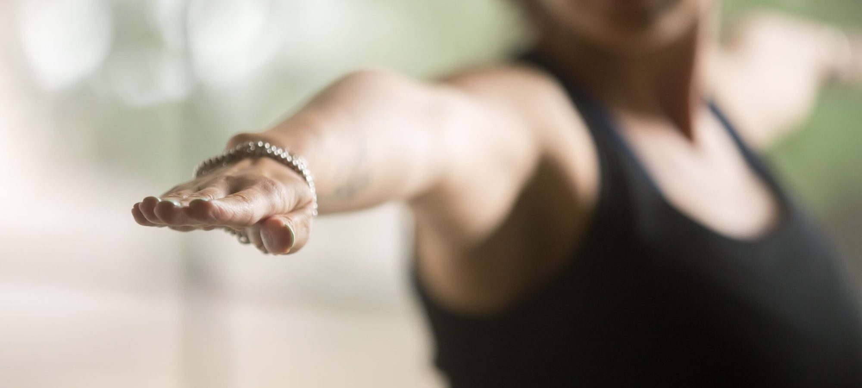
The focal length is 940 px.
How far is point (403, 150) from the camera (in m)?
0.64
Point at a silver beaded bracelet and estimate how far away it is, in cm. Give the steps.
Location: (259, 153)
Opposite edges: (201, 162), (313, 176)
Apparent size = sqrt((313 - 201)^2 + (176 - 162)^2) = 113 px
Actual size ≈ 6.4 cm
Depth = focal length * actual size / apparent size = 940 * 6.4 / 113 = 53.2 cm
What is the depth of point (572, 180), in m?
0.79
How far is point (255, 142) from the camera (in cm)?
53.1
